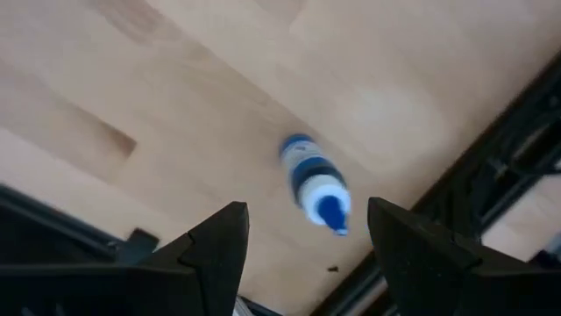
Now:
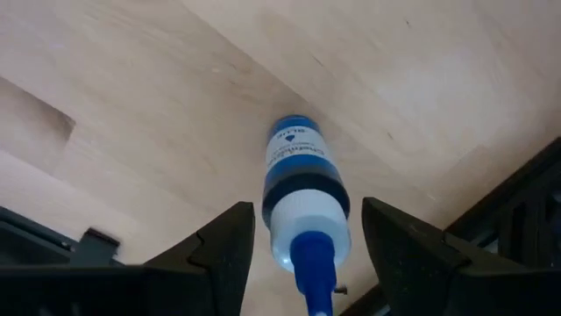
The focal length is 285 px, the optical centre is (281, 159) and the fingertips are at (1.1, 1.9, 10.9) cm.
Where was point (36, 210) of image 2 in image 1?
[92, 214]
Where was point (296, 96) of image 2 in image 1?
[300, 120]
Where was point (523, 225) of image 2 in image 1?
[454, 204]
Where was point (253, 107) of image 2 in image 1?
[271, 128]
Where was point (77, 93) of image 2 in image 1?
[142, 122]
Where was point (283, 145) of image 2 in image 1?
[299, 152]
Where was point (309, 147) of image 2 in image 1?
[317, 153]
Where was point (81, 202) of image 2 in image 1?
[131, 206]
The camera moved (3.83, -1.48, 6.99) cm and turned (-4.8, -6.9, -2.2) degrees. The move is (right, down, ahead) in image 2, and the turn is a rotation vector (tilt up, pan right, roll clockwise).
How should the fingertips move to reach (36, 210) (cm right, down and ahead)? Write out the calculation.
Same point in image 1: (92, 214)
Lens distortion: small
Without the rotation = (92, 214) rotated by (4.8, 6.9, 2.2) degrees = (138, 181)
Shift in x = 138 - 36 = 102 px
Pixels from centre = 138 - 281 = -143 px
Depth = (focal length × move right - pixels from centre × move ahead) / shift = (285 × 3.83 - (-143) × 6.99) / 102 = (1091.55 - (-999.57)) / 102 = 2091.12 / 102 = 20.5 cm
Right of the camera ≈ -18.0 cm
Down from the camera ≈ 3.7 cm
From the fingertips = (right, down, depth) - fingertips = (-18.0, 3.7, 20.5) - (1.1, 1.9, 10.9) = (-19.1, 1.8, 9.6) cm
Between the fingers? no
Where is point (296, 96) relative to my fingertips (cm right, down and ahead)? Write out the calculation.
Same point in image 1: (300, 120)
Lens distortion: small
Without the rotation = (300, 120) rotated by (4.8, 6.9, 2.2) degrees = (338, 96)
Shift in x = 338 - 296 = 42 px
Pixels from centre = 338 - 281 = 57 px
Depth = (focal length × move right - pixels from centre × move ahead) / shift = (285 × 3.83 - 57 × 6.99) / 42 = (1091.55 - 398.43) / 42 = 693.12 / 42 = 16.5 cm
Right of the camera = (x - centre x) × depth / focal length = (296 - 281) × 16.5 / 285 = 0.9 cm
Down from the camera = (y - centre y) × depth / focal length = (96 - 159) × 16.5 / 285 = -3.6 cm
From the fingertips = (right, down, depth) - fingertips = (0.9, -3.6, 16.5) - (1.1, 1.9, 10.9) = (-0.2, -5.5, 5.6) cm
Between the fingers? no
